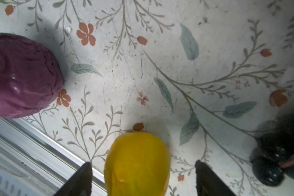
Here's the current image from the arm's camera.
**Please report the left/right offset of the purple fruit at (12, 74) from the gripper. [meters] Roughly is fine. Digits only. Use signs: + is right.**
-0.09

